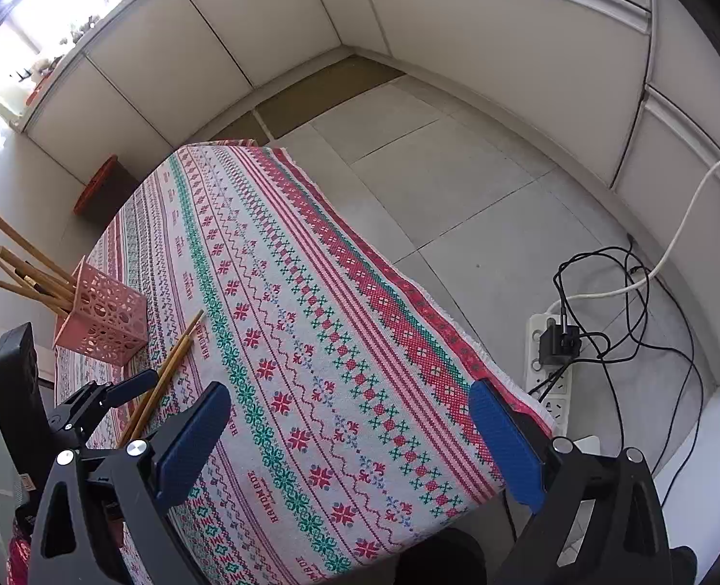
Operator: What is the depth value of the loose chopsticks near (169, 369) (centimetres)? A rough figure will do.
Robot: 23 cm or so.
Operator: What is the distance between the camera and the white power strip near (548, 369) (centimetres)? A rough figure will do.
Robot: Maybe 34 cm.
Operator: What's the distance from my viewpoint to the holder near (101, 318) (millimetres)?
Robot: About 207 mm.
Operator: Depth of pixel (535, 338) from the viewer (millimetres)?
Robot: Somewhere near 363 mm.
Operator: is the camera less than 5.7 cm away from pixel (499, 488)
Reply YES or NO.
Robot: NO.
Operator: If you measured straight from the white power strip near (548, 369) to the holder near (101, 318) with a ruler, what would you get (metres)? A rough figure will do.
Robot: My estimate is 0.53 m.
